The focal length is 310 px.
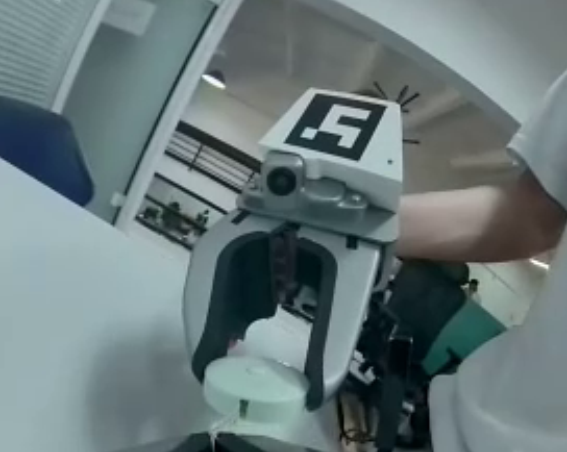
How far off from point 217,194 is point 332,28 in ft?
6.594

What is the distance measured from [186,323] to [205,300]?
1.6 cm

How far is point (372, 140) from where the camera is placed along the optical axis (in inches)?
7.71

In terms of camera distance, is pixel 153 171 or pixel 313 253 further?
pixel 153 171

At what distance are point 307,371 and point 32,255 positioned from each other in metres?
0.291

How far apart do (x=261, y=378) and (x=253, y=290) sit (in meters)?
0.084

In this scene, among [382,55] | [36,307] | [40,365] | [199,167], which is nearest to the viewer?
[40,365]

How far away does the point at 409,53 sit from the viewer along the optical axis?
210.8 cm

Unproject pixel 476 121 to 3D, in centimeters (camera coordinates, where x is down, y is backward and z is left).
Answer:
(-114.0, -325.4, -207.1)

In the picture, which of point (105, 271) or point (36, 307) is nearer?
point (36, 307)

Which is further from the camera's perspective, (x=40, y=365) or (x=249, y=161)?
(x=249, y=161)

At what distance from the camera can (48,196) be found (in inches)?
15.40

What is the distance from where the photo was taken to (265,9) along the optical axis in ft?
9.844

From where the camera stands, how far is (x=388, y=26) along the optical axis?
195.3cm

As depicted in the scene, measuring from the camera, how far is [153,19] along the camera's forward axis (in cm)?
162.8

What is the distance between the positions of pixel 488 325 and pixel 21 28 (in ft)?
9.157

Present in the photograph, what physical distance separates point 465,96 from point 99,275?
8.698 ft

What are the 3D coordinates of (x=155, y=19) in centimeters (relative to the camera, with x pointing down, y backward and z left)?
(-125.0, -163.2, 68.7)

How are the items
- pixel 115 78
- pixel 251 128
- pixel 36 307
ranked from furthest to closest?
pixel 251 128, pixel 115 78, pixel 36 307

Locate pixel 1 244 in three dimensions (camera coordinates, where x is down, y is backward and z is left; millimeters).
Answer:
(9, -234, 276)

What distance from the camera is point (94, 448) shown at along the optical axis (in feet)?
0.425

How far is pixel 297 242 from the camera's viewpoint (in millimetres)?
194

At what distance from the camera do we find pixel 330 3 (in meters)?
1.944
